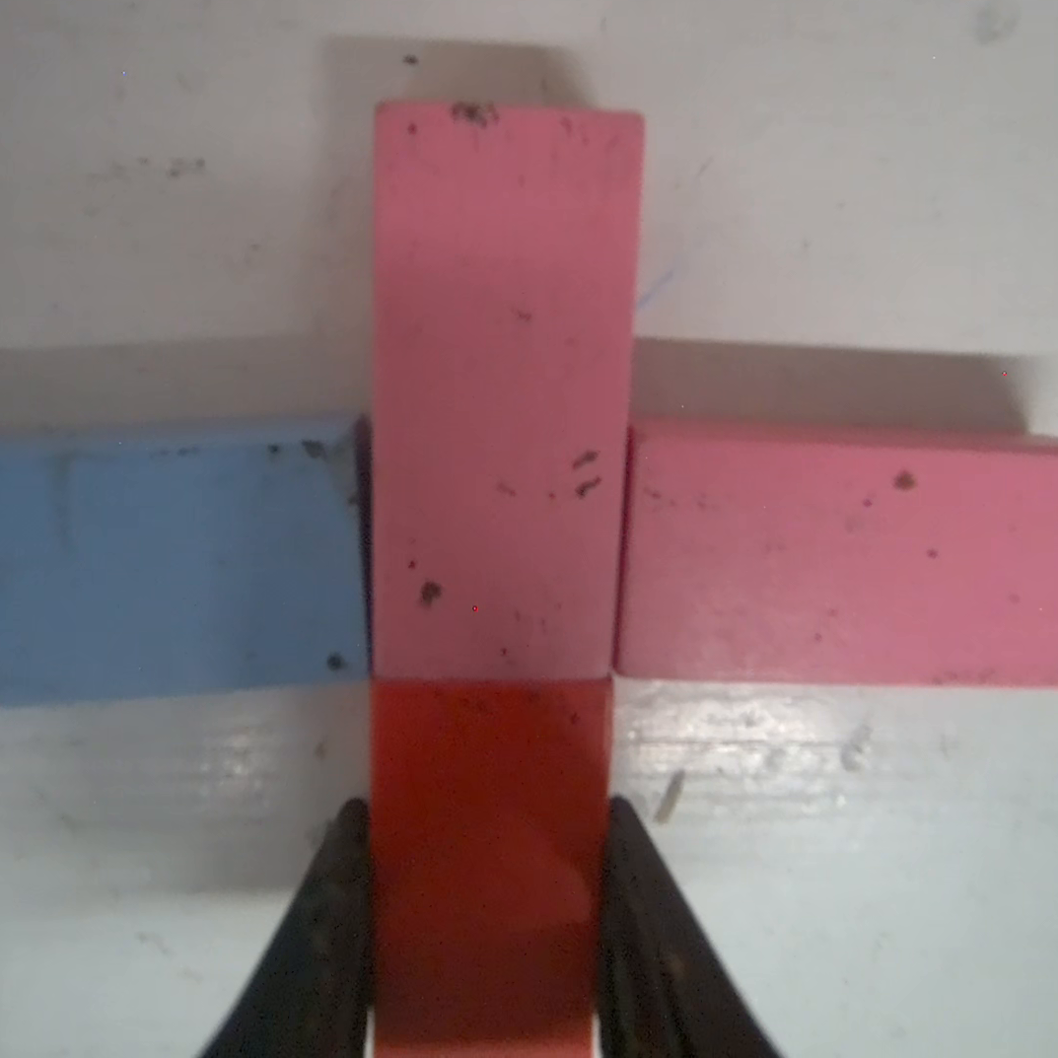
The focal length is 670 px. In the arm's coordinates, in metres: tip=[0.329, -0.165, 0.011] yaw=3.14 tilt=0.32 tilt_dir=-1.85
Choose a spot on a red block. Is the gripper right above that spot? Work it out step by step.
Red block: at (487, 860)
Spot straight below the gripper: (482, 829)
Offset right in the picture ≈ -0.001 m
Offset up in the picture ≈ 0.009 m (measured in the arm's xy plane; from this camera angle, the point appears below the landing spot)
Picture right, in the arm's axes = (cos(yaw), sin(yaw)) = (cos(3.14), sin(3.14)) = (-1.000, 0.002)
Picture up, in the arm's axes = (-sin(yaw), cos(yaw)) = (-0.002, -1.000)
Move = offset right · picture right + offset up · picture up = -0.001 · (-1.000, 0.002) + 0.009 · (-0.002, -1.000) = (0.001, -0.009) m
New position = tip + move = (0.329, -0.165) + (0.001, -0.009) = (0.330, -0.174) m
Distance to move = √(0.001² + (-0.009)²) = 0.009 m
Lined up (within 0.02 m)? 0.009 < 0.02, so yes
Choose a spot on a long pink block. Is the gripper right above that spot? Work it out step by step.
Long pink block: at (503, 366)
Spot straight below the gripper: (482, 829)
Offset right in the picture ≈ 0.001 m
Offset up in the picture ≈ 0.062 m
Picture right, in the arm's axes = (cos(yaw), sin(yaw)) = (cos(3.14), sin(3.14)) = (-1.000, 0.002)
Picture up, in the arm's axes = (-sin(yaw), cos(yaw)) = (-0.002, -1.000)
Move = offset right · picture right + offset up · picture up = 0.001 · (-1.000, 0.002) + 0.062 · (-0.002, -1.000) = (-0.001, -0.062) m
New position = tip + move = (0.329, -0.165) + (-0.001, -0.062) = (0.328, -0.227) m
Distance to move = √((-0.001)² + (-0.062)²) = 0.062 m
Lined up (within 0.02 m)? 0.062 ≥ 0.02, so no
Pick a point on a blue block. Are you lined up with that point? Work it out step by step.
Blue block: at (82, 572)
Spot straight below the gripper: (482, 829)
Offset right in the picture ≈ -0.046 m
Offset up in the picture ≈ 0.041 m
Picture right, in the arm's axes = (cos(yaw), sin(yaw)) = (cos(3.14), sin(3.14)) = (-1.000, 0.002)
Picture up, in the arm's axes = (-sin(yaw), cos(yaw)) = (-0.002, -1.000)
Move = offset right · picture right + offset up · picture up = -0.046 · (-1.000, 0.002) + 0.041 · (-0.002, -1.000) = (0.046, -0.041) m
New position = tip + move = (0.329, -0.165) + (0.046, -0.041) = (0.375, -0.206) m
Distance to move = √(0.046² + (-0.041)²) = 0.062 m
Lined up (within 0.02 m)? 0.062 ≥ 0.02, so no
